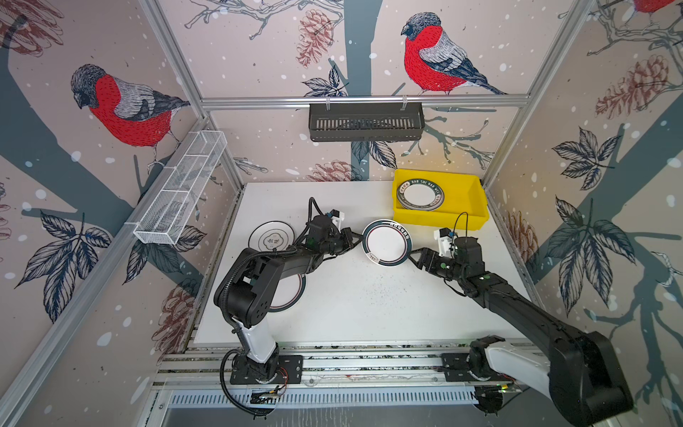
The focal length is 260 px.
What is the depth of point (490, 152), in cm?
117.3
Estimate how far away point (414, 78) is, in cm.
93.5
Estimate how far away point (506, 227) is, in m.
1.13
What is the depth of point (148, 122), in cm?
75.1
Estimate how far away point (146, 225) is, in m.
0.67
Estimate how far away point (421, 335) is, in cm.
81.5
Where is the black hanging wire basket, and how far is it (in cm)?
(337, 123), 110.4 cm
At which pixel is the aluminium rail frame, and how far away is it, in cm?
(325, 365), 75.6 cm
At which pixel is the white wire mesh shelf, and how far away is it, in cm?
(163, 222), 71.2 cm
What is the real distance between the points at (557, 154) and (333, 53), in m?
0.80
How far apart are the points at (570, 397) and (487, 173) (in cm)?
99.5
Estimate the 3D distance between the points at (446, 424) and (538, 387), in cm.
32.3
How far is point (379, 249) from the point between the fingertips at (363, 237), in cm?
7.3
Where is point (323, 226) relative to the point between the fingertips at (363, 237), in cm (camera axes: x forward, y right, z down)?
-16.4, -12.5, -5.0
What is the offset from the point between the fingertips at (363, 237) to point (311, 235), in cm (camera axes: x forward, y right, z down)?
-15.8, -16.1, -2.5
